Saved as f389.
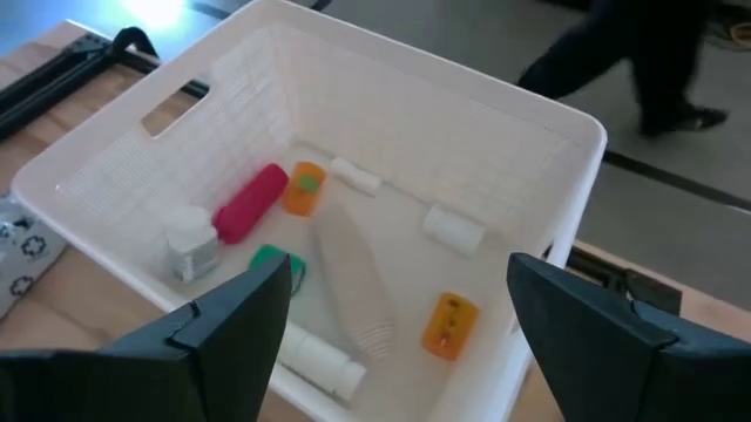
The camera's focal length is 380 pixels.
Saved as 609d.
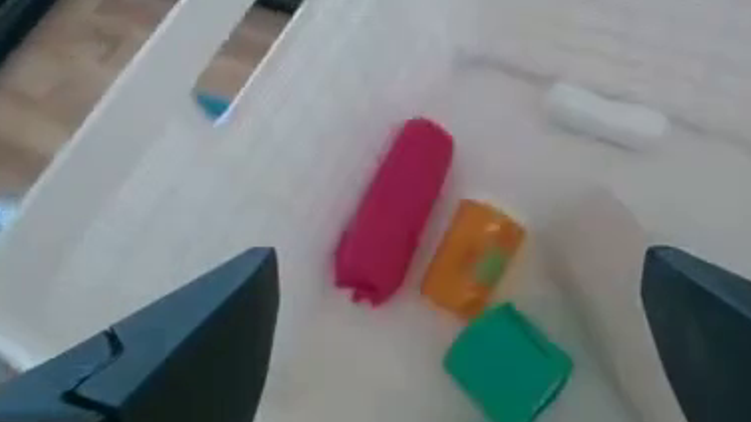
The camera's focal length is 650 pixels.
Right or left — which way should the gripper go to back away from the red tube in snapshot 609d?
right
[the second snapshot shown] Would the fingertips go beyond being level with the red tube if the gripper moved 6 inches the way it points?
nope
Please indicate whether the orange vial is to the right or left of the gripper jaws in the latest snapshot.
right
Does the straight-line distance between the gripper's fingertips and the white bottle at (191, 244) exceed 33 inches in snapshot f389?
nope
